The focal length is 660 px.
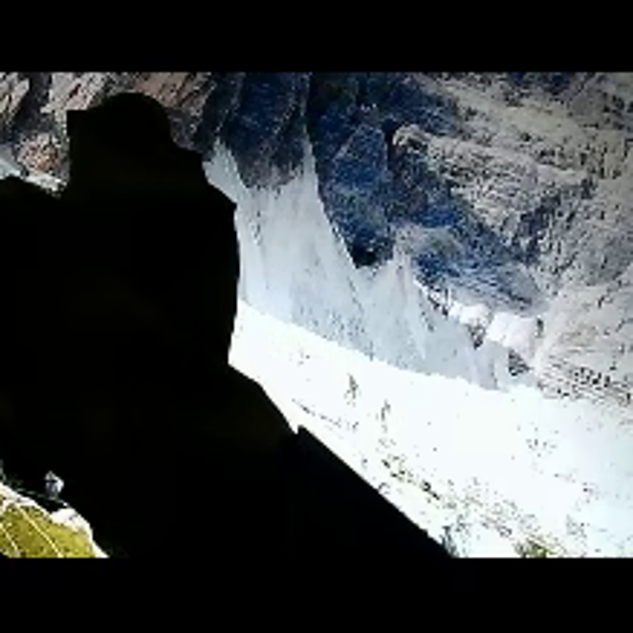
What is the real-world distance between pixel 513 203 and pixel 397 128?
13.1cm

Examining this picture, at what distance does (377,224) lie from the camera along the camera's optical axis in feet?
2.04

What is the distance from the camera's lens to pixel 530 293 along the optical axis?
24.28 inches

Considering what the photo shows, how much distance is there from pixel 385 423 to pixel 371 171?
238 millimetres

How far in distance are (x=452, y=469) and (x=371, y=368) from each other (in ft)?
0.36

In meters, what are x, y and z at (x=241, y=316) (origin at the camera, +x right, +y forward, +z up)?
(-0.067, 0.589, 0.000)

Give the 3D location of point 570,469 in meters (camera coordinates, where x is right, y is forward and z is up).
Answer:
(0.214, 0.569, -0.130)

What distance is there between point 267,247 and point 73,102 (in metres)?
0.23

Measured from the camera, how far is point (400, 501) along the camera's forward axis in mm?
551

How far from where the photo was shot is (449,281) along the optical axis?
0.61m

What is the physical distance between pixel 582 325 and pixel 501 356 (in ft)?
0.27

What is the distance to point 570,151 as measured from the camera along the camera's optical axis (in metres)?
0.66

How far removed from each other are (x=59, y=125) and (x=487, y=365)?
0.45 metres

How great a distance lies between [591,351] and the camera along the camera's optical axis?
0.60 meters

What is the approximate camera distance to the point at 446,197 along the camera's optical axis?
0.64 metres

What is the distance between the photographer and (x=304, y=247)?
0.61 m

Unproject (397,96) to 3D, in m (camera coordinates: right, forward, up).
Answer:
(0.078, 0.663, 0.213)

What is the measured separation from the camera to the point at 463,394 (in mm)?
583
